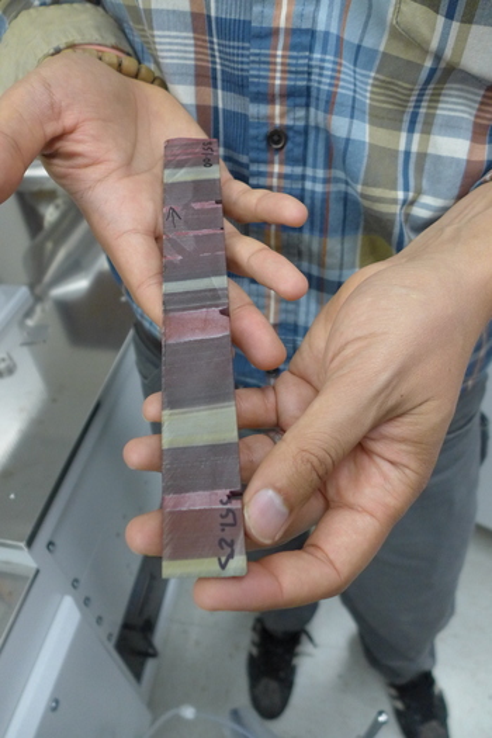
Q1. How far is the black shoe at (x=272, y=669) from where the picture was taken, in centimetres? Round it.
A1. Looks like 141 cm.

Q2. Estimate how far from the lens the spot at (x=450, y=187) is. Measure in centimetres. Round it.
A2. Roughly 80 cm from the viewpoint.

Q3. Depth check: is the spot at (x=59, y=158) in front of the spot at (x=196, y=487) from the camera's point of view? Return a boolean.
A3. False

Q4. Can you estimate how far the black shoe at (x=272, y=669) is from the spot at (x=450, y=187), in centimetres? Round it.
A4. It comes to 100 cm.

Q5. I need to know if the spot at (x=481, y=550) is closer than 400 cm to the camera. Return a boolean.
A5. True

